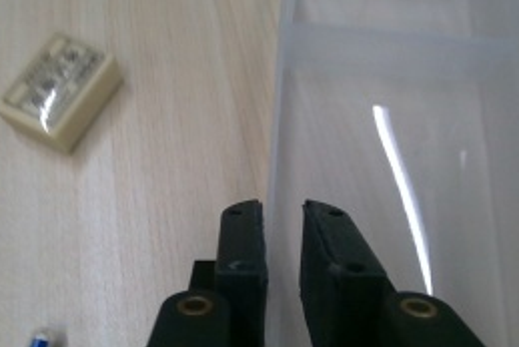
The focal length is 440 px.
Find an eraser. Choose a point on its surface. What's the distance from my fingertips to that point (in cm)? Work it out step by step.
Where the fingertips would meet: at (272, 229), depth ≈ 11.2 cm
Eraser: at (51, 103), depth ≈ 12.5 cm
Ahead = object depth - fingertip depth = 12.5 - 11.2 = 1.3 cm
Right of the fingertips ≈ -6.3 cm
Down from the fingertips ≈ -3.6 cm
Straight-line distance = √(ahead² + right² + down²) = √(1.3² + (-6.3)² + (-3.6)²) = 7.4 cm
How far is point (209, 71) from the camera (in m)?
0.145
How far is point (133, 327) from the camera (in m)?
0.117
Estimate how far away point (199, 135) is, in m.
0.137
